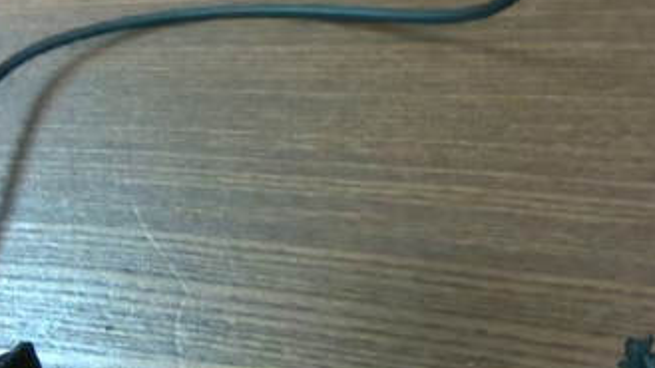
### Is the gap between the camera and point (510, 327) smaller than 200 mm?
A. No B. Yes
B

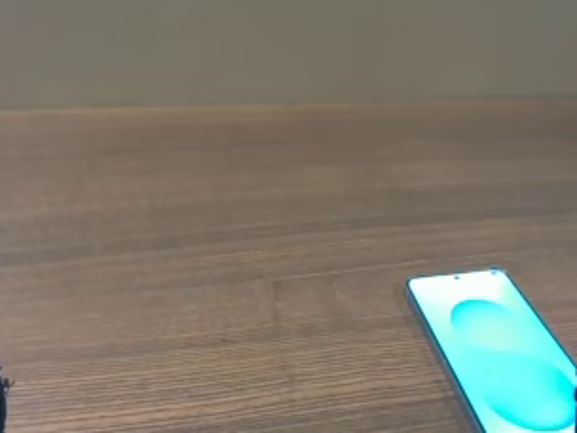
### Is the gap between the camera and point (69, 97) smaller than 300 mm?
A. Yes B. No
B

